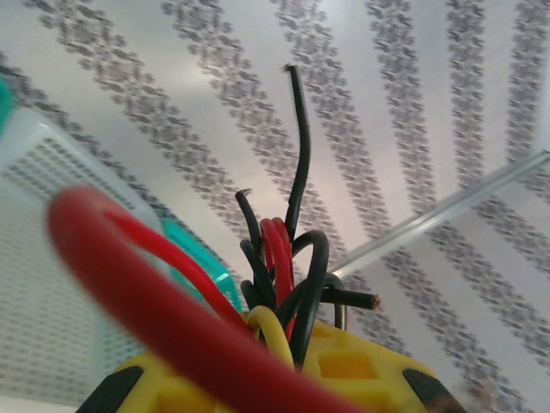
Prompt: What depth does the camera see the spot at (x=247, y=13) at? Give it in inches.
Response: About 18.7 inches

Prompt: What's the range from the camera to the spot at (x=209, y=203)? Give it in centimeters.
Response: About 67.6 centimeters

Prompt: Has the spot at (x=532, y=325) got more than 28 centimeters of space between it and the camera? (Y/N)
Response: Y

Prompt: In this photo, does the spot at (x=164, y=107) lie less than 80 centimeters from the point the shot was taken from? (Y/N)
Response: Y

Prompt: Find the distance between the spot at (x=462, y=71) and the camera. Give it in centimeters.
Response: About 65.1 centimeters

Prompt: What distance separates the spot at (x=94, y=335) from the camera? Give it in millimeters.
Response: About 442 millimeters

